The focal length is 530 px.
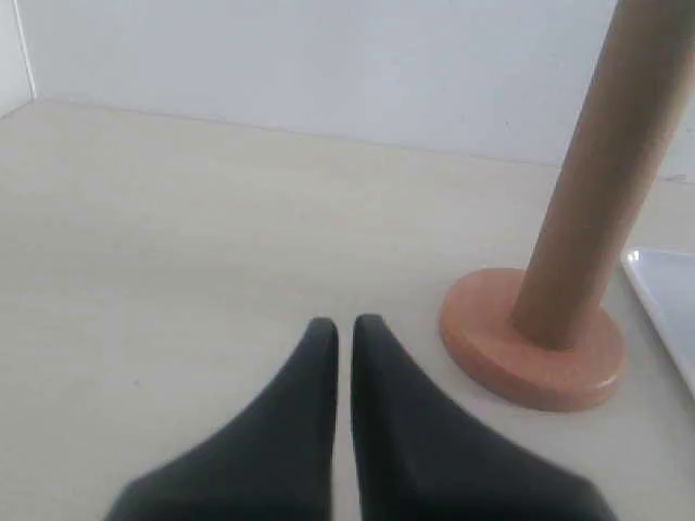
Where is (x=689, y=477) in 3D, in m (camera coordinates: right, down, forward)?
(0.200, 0.140, 0.313)

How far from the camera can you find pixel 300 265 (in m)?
0.453

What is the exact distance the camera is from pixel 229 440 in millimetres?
68

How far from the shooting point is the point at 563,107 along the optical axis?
625mm

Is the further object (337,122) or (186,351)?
(337,122)

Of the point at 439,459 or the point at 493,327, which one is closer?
the point at 439,459

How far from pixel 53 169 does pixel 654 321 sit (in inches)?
22.51

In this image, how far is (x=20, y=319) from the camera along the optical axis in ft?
1.217

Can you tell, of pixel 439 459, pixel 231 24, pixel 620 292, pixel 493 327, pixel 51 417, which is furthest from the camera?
pixel 231 24

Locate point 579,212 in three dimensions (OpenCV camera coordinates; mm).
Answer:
(132, -14, 304)

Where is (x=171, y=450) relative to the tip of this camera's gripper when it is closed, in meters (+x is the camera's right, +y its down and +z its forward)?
(-0.098, 0.087, 0.178)

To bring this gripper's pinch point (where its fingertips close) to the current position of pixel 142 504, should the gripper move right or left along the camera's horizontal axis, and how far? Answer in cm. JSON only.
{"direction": "left", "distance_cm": 2.1}

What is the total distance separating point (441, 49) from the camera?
1.980 ft

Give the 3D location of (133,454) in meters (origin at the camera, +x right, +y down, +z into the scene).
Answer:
(-0.115, 0.119, 0.294)

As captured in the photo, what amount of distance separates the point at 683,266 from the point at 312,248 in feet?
1.125

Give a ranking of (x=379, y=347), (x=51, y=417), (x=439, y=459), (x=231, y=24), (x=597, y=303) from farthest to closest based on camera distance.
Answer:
(x=231, y=24) → (x=597, y=303) → (x=51, y=417) → (x=379, y=347) → (x=439, y=459)

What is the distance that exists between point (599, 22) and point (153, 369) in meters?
0.547

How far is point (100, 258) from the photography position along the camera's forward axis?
1.427 ft

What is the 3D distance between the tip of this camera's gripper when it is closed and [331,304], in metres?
0.295

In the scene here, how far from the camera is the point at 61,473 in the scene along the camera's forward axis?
0.281 meters

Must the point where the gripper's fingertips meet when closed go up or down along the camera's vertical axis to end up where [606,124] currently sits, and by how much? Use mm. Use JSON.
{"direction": "up", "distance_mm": 89}

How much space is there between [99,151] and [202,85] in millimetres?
148

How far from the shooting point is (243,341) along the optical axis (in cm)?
37.2

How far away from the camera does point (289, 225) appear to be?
50.5cm

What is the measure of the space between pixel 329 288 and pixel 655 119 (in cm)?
25.4

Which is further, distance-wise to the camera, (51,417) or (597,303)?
(597,303)

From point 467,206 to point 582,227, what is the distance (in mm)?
264
